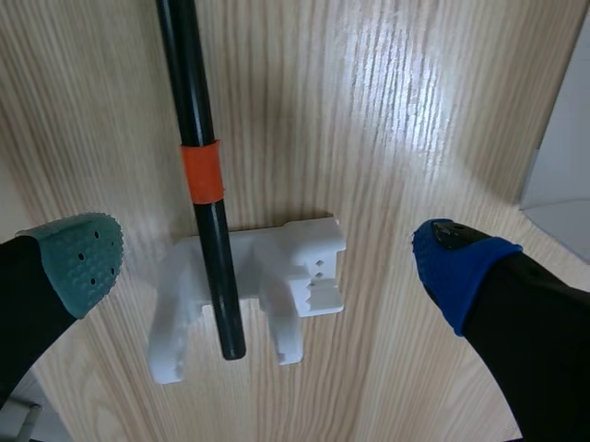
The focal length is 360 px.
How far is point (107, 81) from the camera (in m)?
0.131
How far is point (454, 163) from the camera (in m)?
0.176
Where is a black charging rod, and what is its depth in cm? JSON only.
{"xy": [199, 120], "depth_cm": 11.7}
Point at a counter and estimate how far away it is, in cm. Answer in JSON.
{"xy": [406, 110], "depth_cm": 15.7}
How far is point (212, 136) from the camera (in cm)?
12.3
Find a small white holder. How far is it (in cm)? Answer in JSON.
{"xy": [299, 267], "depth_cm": 16.1}
